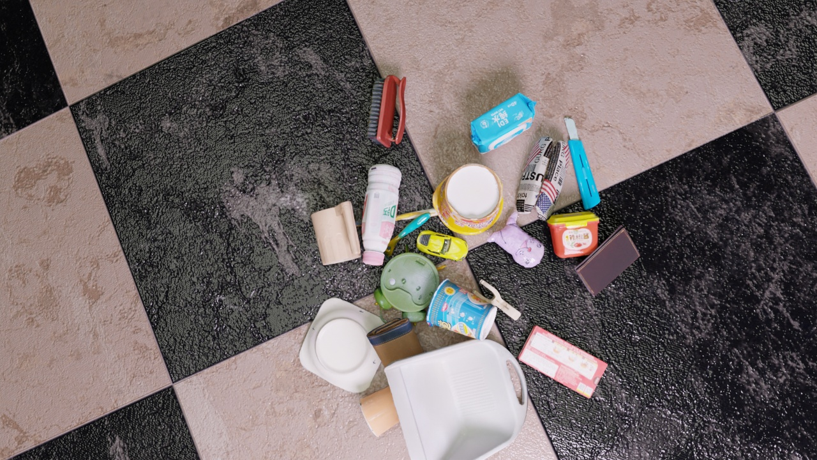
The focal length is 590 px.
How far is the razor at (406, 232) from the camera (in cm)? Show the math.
Edge pixels: (384, 253), (428, 212)
Real span across the view: about 12.1 cm
Span in the image = sqrt((428 - 384)^2 + (253 - 212)^2) = 60 px
Distance from the camera = focal length * real span / span in the image = 590 * 12.1 / 60 = 119.0 cm
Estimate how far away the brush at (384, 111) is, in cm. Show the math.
Edge pixels: (393, 75), (384, 147)
Real span across the view: about 14.8 cm
Span in the image = sqrt((393 - 384)^2 + (147 - 75)^2) = 73 px
Distance from the camera = focal length * real span / span in the image = 590 * 14.8 / 73 = 119.6 cm
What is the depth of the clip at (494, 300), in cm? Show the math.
Edge pixels: (476, 291), (516, 320)
Real span across the view: about 9.6 cm
Span in the image = sqrt((516 - 476)^2 + (320 - 291)^2) = 49 px
Distance from the camera = focal length * real span / span in the image = 590 * 9.6 / 49 = 115.6 cm
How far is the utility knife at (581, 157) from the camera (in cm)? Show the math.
Edge pixels: (570, 117), (593, 207)
Real span across the view: about 18.5 cm
Span in the image = sqrt((593 - 570)^2 + (207 - 117)^2) = 93 px
Distance from the camera = focal length * real span / span in the image = 590 * 18.5 / 93 = 117.4 cm
